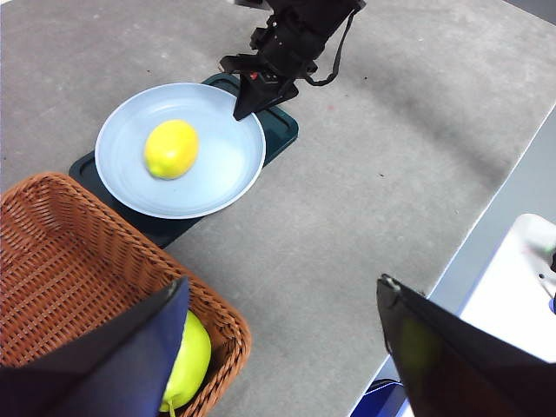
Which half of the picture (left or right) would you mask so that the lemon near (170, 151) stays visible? Right.
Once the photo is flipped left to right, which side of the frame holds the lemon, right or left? Right.
